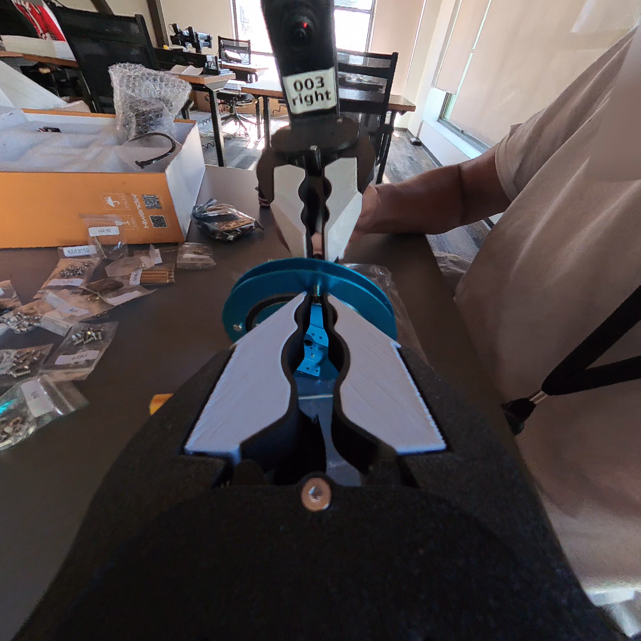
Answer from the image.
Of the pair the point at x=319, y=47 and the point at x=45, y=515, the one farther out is the point at x=319, y=47.
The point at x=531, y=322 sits 258 mm from the camera.
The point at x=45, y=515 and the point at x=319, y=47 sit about 335 mm from each other.
